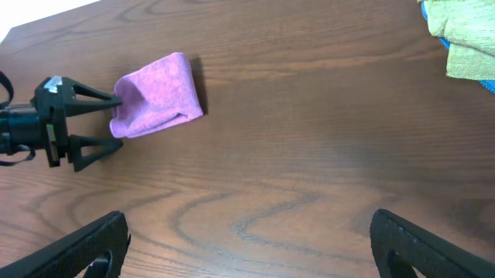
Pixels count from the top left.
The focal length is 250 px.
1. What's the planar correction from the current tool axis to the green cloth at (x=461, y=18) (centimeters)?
24.5 centimeters to the right and 7.7 centimeters up
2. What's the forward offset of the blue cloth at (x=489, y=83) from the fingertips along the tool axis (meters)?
0.208 meters
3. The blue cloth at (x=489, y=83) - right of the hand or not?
yep
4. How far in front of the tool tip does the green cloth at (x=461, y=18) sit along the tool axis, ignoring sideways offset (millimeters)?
245 millimeters
